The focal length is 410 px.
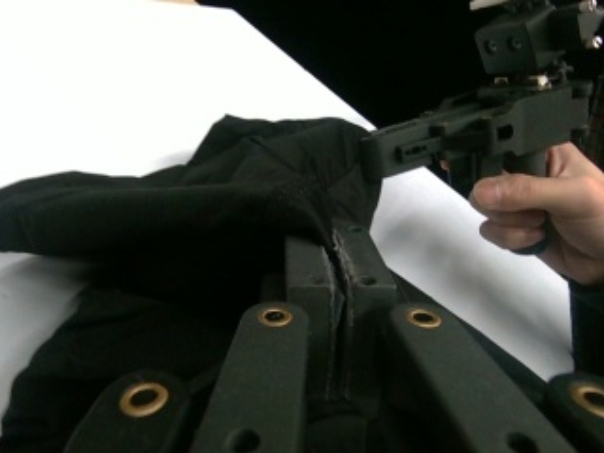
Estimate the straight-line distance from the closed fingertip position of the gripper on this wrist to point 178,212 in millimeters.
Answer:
44

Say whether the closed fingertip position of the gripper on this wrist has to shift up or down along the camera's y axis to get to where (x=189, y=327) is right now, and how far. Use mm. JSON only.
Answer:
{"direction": "down", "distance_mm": 34}

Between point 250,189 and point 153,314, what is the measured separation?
0.081 meters

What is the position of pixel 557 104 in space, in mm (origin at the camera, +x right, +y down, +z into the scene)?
(142, -68, 231)

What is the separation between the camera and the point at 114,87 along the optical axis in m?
0.274

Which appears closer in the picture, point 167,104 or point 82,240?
point 82,240

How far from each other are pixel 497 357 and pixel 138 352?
22.8 cm

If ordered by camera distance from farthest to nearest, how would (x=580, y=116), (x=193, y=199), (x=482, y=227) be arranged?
(x=482, y=227) > (x=580, y=116) > (x=193, y=199)

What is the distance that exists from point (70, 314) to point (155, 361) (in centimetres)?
4.1

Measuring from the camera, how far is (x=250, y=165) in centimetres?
21.0

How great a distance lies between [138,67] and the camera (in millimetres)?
308

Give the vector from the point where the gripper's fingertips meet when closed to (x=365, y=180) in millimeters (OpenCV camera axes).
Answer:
(31, -35, 128)

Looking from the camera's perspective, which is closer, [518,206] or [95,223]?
[95,223]

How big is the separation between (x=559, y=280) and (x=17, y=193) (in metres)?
0.455

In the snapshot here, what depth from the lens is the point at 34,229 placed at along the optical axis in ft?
0.416

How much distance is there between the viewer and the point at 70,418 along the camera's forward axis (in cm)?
11.6

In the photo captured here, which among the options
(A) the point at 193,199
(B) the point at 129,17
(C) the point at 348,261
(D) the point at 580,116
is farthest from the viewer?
(B) the point at 129,17

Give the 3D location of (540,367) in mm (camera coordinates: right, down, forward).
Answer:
(168, 99, 293)

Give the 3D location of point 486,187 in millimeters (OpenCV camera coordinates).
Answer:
(110, -23, 249)

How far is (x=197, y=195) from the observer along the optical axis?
0.119 m

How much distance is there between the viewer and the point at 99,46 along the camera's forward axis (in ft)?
0.989

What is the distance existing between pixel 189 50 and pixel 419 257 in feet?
0.895

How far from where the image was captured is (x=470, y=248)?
37.0 centimetres

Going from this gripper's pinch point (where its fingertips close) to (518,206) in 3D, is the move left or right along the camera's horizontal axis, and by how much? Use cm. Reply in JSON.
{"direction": "right", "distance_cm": 12.3}

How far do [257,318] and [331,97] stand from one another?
421mm

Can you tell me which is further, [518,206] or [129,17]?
[129,17]

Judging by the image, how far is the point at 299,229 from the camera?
0.114 meters
